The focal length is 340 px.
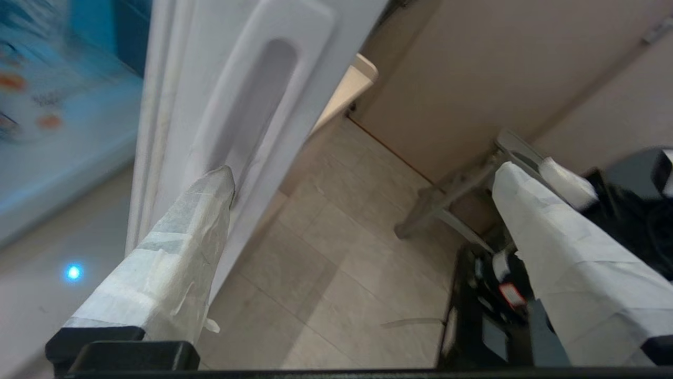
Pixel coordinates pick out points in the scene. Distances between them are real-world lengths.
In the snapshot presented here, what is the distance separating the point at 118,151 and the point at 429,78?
1488mm

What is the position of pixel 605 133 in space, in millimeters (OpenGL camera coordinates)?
(1074, 238, -1349)

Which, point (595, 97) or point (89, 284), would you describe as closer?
point (89, 284)

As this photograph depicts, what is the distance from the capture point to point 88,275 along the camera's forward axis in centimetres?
30.4

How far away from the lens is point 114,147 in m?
0.339

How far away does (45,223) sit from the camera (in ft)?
1.018

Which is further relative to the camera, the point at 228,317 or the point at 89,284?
the point at 228,317

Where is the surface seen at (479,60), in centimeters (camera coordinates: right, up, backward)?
(60.8, 56.8, -145.0)

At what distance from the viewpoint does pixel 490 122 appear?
5.176 ft

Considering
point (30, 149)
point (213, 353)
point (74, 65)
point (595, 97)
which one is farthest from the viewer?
point (595, 97)

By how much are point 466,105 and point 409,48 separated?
14.70 inches

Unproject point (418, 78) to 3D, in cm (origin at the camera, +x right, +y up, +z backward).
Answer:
(38.6, 54.0, -160.6)

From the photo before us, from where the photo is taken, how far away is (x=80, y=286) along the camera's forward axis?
0.296 meters

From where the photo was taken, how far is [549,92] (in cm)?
139.7

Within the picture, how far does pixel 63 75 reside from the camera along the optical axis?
0.356 m

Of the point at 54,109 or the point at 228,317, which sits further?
the point at 228,317

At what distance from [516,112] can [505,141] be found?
278 mm

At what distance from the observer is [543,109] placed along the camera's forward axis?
1441 millimetres

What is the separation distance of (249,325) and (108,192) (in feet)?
2.782

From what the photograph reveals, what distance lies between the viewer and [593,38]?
123.7 centimetres

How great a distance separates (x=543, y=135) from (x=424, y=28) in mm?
696

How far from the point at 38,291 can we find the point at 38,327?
0.097ft

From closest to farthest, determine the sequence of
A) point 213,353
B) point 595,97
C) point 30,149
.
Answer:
point 30,149 < point 213,353 < point 595,97
